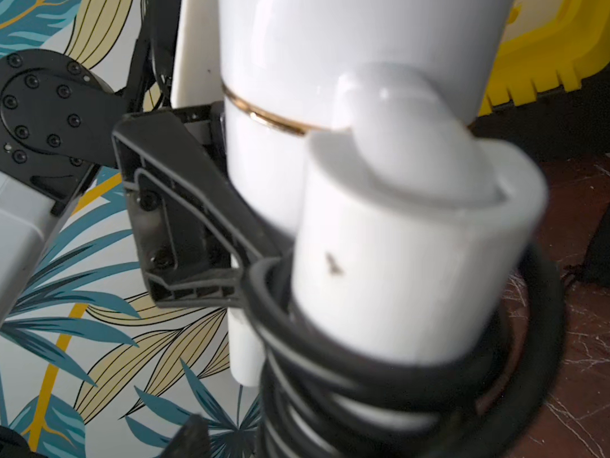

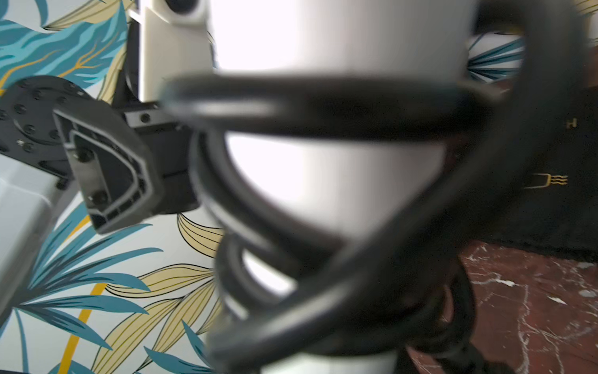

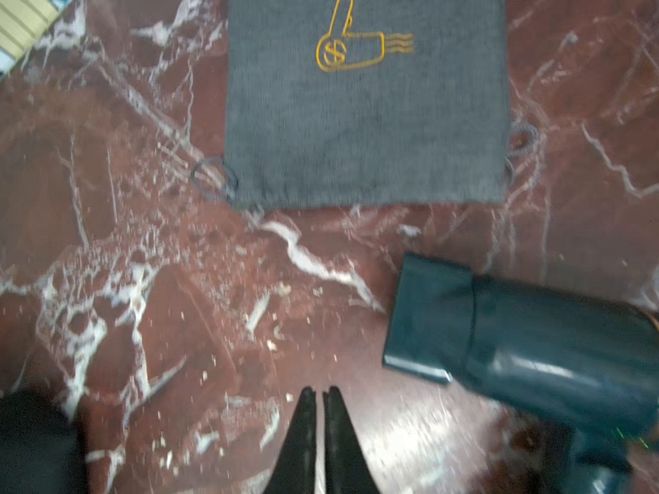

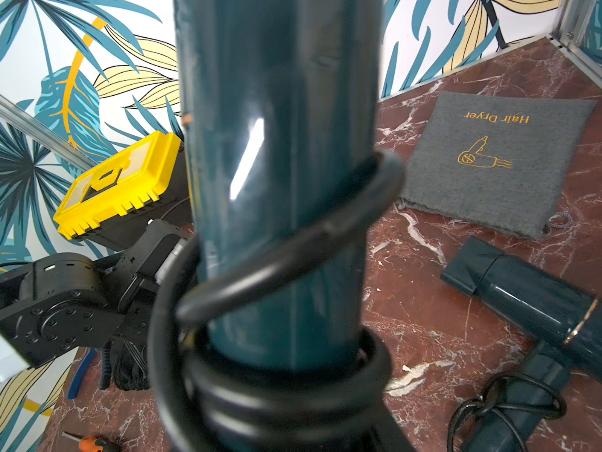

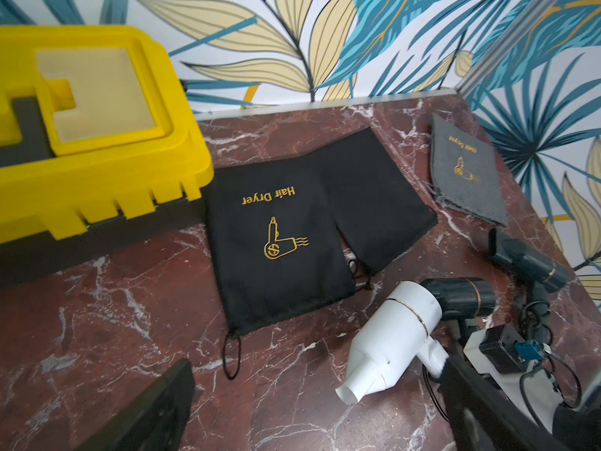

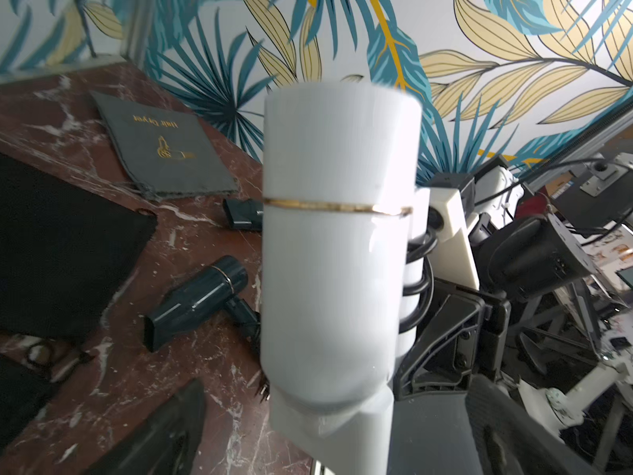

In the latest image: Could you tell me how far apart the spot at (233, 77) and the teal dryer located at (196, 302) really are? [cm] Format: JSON {"estimate_cm": 58.2}
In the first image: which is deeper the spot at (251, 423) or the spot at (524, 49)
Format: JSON {"estimate": "spot at (251, 423)"}
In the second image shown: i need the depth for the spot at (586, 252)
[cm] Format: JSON {"estimate_cm": 26.5}
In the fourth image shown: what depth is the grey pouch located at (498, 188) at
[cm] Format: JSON {"estimate_cm": 38.8}
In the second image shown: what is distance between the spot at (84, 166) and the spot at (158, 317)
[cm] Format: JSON {"estimate_cm": 53.4}
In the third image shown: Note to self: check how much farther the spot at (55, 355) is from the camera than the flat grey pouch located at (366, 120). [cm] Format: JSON {"estimate_cm": 5.0}
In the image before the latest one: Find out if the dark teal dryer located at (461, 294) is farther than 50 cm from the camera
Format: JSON {"estimate": false}
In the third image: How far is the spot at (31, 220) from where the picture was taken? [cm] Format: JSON {"estimate_cm": 26.4}
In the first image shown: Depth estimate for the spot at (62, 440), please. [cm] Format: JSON {"estimate_cm": 55.8}
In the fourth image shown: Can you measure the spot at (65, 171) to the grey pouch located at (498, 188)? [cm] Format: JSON {"estimate_cm": 105.4}
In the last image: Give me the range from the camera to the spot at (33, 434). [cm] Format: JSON {"estimate_cm": 29.2}
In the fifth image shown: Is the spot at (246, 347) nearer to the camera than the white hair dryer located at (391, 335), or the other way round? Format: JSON {"estimate": "white hair dryer located at (391, 335)"}
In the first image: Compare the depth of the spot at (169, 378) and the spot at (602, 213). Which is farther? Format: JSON {"estimate": "spot at (169, 378)"}
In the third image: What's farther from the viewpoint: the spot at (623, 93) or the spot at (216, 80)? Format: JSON {"estimate": "spot at (216, 80)"}
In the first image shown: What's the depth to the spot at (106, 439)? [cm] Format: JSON {"estimate_cm": 58.2}
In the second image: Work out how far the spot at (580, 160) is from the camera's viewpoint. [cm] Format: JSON {"estimate_cm": 31.7}
